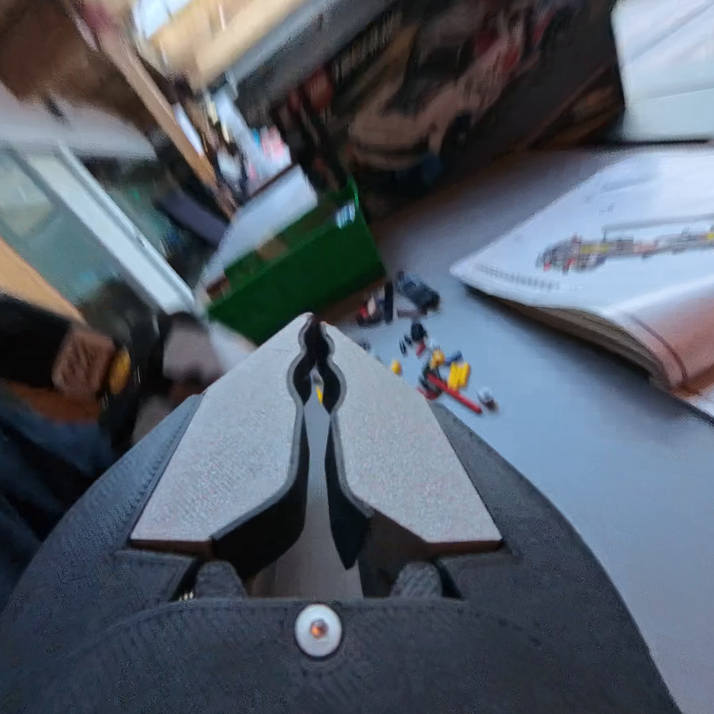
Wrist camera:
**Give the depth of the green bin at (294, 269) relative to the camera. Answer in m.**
Roughly 0.520m.

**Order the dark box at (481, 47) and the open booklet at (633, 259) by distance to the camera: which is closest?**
The open booklet.

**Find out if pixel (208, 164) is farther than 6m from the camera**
No.

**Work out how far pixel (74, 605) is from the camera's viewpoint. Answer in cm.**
Roughly 5.1cm.

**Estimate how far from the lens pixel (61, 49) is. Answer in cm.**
Roughly 383.6cm.

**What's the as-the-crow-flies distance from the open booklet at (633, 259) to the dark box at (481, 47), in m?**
Roughly 0.429m.

